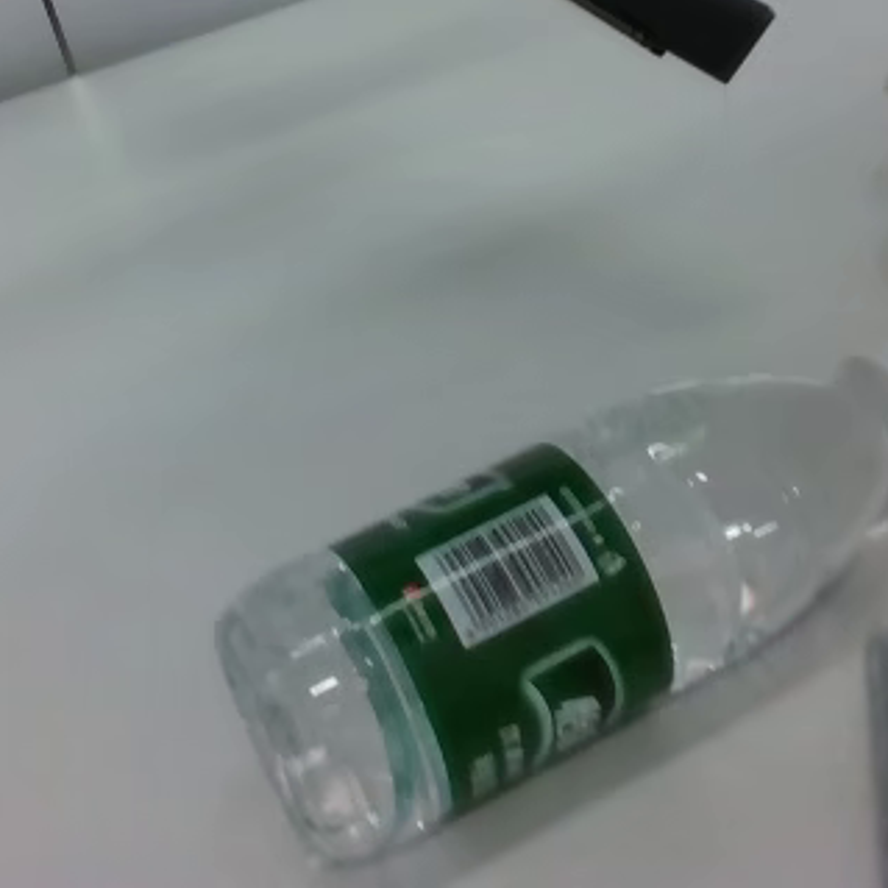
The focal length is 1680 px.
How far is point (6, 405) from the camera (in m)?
0.574
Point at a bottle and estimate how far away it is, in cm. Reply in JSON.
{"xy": [413, 666], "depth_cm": 32.7}
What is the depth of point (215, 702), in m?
0.412
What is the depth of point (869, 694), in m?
0.364
